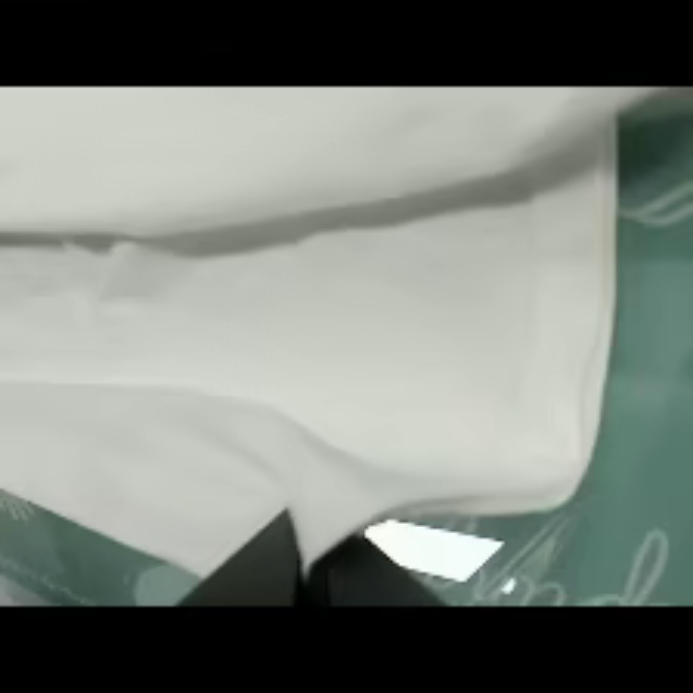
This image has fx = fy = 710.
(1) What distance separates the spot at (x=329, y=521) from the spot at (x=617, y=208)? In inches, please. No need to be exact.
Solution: 4
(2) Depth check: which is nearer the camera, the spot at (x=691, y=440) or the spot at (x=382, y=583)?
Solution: spot at (x=382, y=583)
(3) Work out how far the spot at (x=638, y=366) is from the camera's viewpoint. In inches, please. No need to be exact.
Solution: 8
